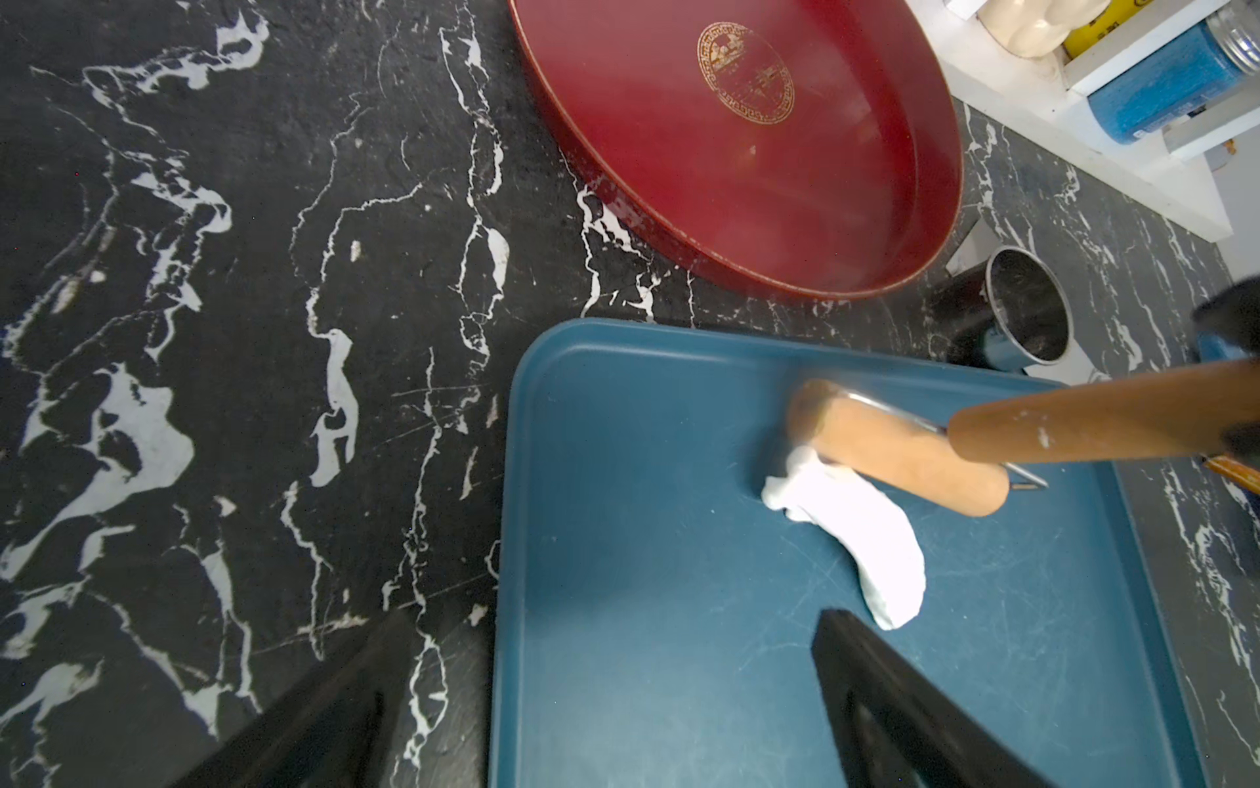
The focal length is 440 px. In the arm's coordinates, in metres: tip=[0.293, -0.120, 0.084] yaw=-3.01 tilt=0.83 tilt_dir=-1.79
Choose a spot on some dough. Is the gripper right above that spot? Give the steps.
Dough: at (851, 533)
Where the gripper would land: (545, 591)
Error right in the picture ≈ 0.132 m
Error up in the picture ≈ 0.018 m
Picture right, in the arm's axes = (cos(yaw), sin(yaw)) = (cos(-3.01), sin(-3.01)) = (-0.991, -0.131)
Picture up, in the arm's axes = (-sin(yaw), cos(yaw)) = (0.131, -0.991)
Move = error right × picture right + error up × picture up = 0.132 × (-0.991, -0.131) + 0.018 × (0.131, -0.991) = (-0.128, -0.035) m
Goal = tip + move = (0.293, -0.120) + (-0.128, -0.035) = (0.165, -0.155) m
Length of the move = √((-0.128)² + (-0.035)²) = 0.133 m
Lined up (within 0.02 m)? 0.133 ≥ 0.02, so no
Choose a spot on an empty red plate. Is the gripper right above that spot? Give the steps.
Empty red plate: at (783, 171)
Where the gripper would land: (545, 591)
Error right in the picture ≈ 0.133 m
Error up in the picture ≈ 0.210 m
Picture right, in the arm's axes = (cos(yaw), sin(yaw)) = (cos(-3.01), sin(-3.01)) = (-0.991, -0.131)
Picture up, in the arm's axes = (-sin(yaw), cos(yaw)) = (0.131, -0.991)
Move = error right × picture right + error up × picture up = 0.133 × (-0.991, -0.131) + 0.210 × (0.131, -0.991) = (-0.104, -0.226) m
Goal = tip + move = (0.293, -0.120) + (-0.104, -0.226) = (0.189, -0.346) m
Length of the move = √((-0.104)² + (-0.226)²) = 0.249 m
Lined up (within 0.02 m)? 0.249 ≥ 0.02, so no
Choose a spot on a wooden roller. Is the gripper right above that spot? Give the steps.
Wooden roller: at (892, 450)
Where the gripper would land: (545, 591)
Error right in the picture ≈ 0.140 m
Error up in the picture ≈ 0.049 m
Picture right, in the arm's axes = (cos(yaw), sin(yaw)) = (cos(-3.01), sin(-3.01)) = (-0.991, -0.131)
Picture up, in the arm's axes = (-sin(yaw), cos(yaw)) = (0.131, -0.991)
Move = error right × picture right + error up × picture up = 0.140 × (-0.991, -0.131) + 0.049 × (0.131, -0.991) = (-0.132, -0.067) m
Goal = tip + move = (0.293, -0.120) + (-0.132, -0.067) = (0.161, -0.187) m
Length of the move = √((-0.132)² + (-0.067)²) = 0.148 m
Lined up (within 0.02 m)? 0.148 ≥ 0.02, so no
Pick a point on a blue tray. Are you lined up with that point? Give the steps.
Blue tray: at (649, 682)
Where the gripper would land: (545, 591)
Error right in the picture ≈ 0.041 m
Error up in the picture ≈ -0.032 m
Picture right, in the arm's axes = (cos(yaw), sin(yaw)) = (cos(-3.01), sin(-3.01)) = (-0.991, -0.131)
Picture up, in the arm's axes = (-sin(yaw), cos(yaw)) = (0.131, -0.991)
Move = error right × picture right + error up × picture up = 0.041 × (-0.991, -0.131) + (-0.032) × (0.131, -0.991) = (-0.045, 0.026) m
Goal = tip + move = (0.293, -0.120) + (-0.045, 0.026) = (0.248, -0.094) m
Length of the move = √((-0.045)² + 0.026²) = 0.052 m
Lined up (within 0.02 m)? 0.052 ≥ 0.02, so no
